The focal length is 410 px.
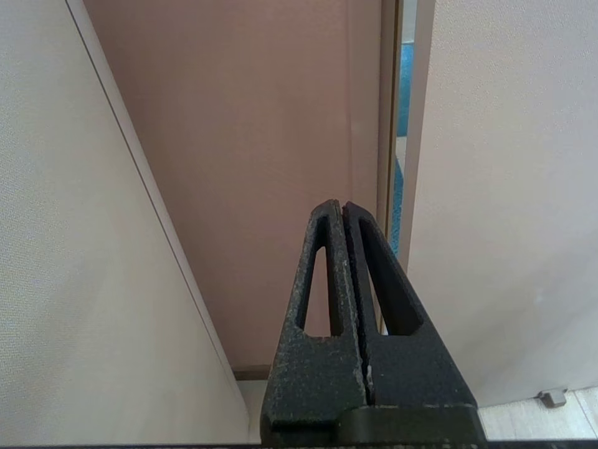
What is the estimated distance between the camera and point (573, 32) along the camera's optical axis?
1.164ft

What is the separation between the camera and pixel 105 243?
0.395 meters

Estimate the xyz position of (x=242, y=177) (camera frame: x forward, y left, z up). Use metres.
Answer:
(0.608, 0.085, 0.070)

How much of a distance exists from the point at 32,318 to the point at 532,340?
69.7 cm

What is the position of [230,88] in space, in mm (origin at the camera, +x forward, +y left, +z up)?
(523, 87, 175)

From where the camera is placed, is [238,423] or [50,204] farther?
[238,423]

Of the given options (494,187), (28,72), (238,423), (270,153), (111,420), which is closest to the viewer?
(28,72)

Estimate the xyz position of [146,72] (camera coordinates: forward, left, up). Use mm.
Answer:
(511, 191, 190)

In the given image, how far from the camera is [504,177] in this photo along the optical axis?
1.473 feet

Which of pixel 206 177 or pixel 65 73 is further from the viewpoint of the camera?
pixel 206 177

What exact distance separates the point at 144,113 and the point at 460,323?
54.9cm

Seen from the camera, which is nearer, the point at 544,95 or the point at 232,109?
the point at 544,95

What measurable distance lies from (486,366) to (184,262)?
0.544 metres

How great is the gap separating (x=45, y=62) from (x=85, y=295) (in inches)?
7.75

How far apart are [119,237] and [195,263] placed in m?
0.305

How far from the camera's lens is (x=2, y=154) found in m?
0.280

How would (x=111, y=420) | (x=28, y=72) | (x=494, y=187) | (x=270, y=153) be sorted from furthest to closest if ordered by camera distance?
(x=270, y=153) → (x=494, y=187) → (x=111, y=420) → (x=28, y=72)

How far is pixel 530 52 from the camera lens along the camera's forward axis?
364 mm

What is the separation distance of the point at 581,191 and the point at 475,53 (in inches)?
9.10

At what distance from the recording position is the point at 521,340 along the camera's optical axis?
65.6 centimetres

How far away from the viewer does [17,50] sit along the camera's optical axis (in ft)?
0.995

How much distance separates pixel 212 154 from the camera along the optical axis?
583mm

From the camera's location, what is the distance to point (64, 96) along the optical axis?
0.353 m
